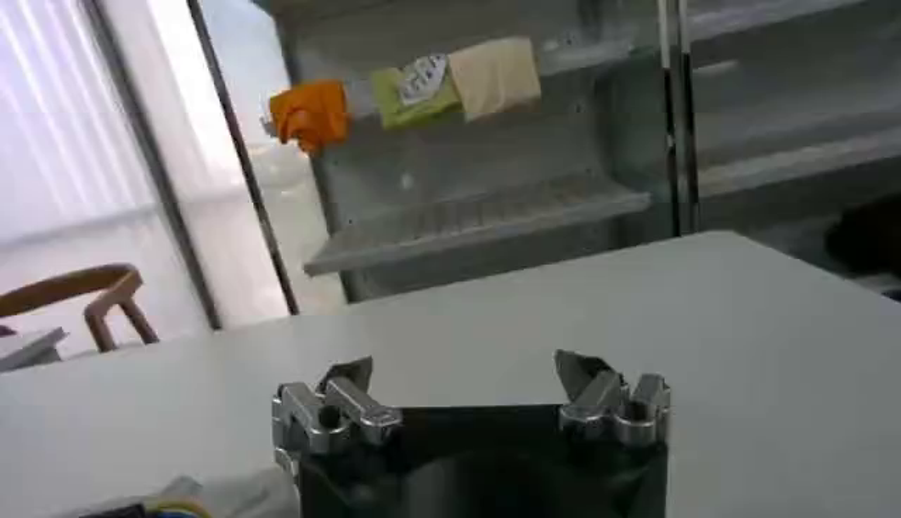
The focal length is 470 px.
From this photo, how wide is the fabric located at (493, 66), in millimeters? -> 185
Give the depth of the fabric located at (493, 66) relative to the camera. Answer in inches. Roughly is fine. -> 43
